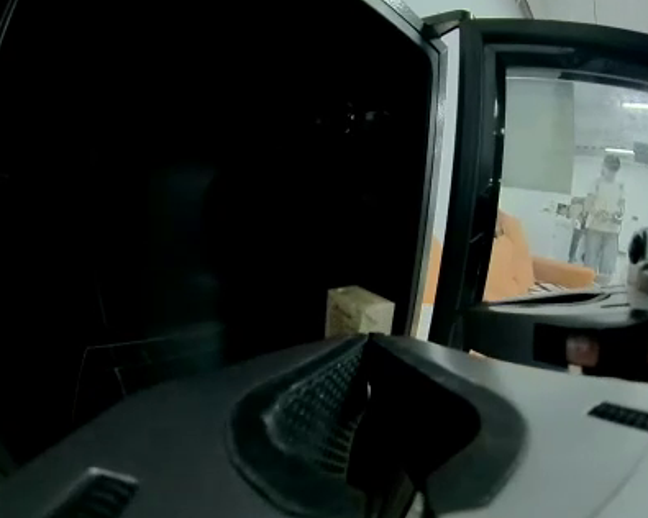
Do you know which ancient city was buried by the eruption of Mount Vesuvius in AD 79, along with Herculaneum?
Pompeii was buried by that eruption.
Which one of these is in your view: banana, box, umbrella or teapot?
Box
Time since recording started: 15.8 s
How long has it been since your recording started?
It has been 15.8 seconds since the recording started.
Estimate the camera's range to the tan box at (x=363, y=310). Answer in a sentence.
The distance between the camera and the tan box at (x=363, y=310) comes out to 20 cm.
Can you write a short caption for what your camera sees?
A small box sits beside a large dark panel, with an orange seat visible through a black frame.
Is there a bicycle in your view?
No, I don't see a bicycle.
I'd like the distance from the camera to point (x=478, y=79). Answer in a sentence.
The camera sees point (x=478, y=79) at a depth of 15 cm.
